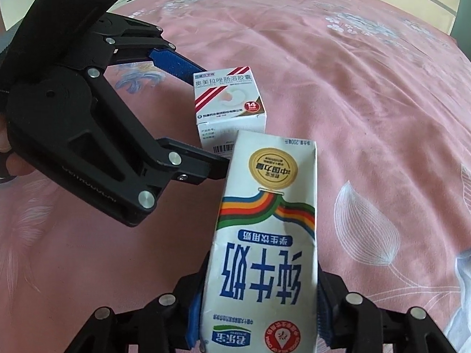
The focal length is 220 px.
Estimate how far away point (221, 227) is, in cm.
9.8
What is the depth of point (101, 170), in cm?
7.3
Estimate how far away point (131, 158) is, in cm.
8.6
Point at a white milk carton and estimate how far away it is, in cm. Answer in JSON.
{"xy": [259, 308], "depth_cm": 8.3}
